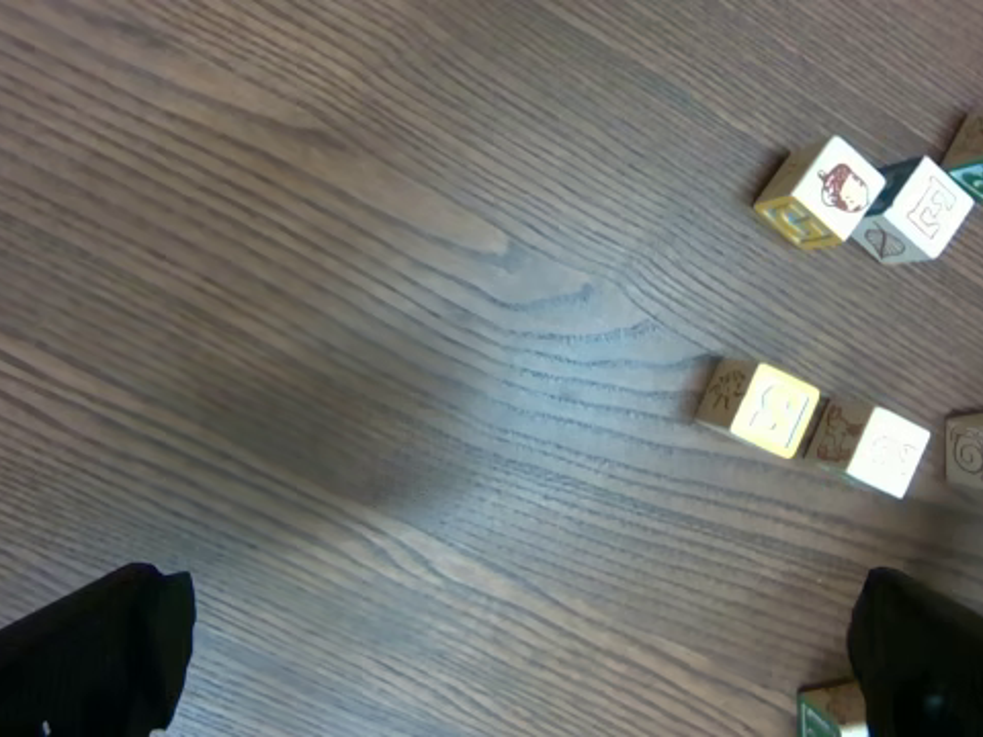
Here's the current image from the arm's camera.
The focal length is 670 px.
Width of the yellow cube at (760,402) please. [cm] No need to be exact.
4 centimetres
